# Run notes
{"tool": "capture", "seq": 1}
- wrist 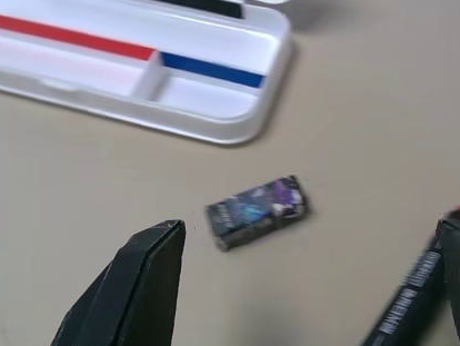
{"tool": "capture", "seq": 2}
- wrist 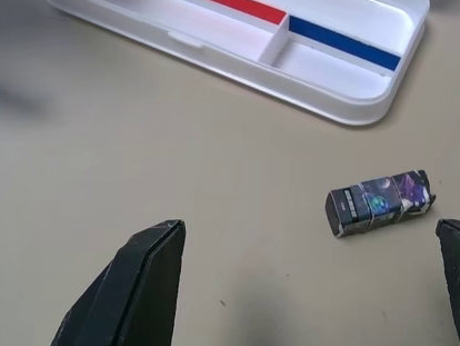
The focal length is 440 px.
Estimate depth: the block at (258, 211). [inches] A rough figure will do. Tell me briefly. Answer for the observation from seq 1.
7 inches.
